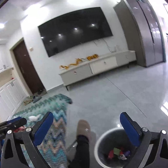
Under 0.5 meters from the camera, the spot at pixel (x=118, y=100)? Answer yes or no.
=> No.
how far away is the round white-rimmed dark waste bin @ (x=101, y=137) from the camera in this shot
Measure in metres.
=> 0.35 meters.
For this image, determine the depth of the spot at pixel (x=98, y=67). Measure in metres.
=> 1.60 meters.
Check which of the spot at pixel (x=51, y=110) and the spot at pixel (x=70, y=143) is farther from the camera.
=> The spot at pixel (x=70, y=143).
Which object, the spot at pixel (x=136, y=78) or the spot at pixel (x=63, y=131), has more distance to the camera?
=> The spot at pixel (x=136, y=78).
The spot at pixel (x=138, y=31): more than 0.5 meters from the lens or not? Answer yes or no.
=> Yes.
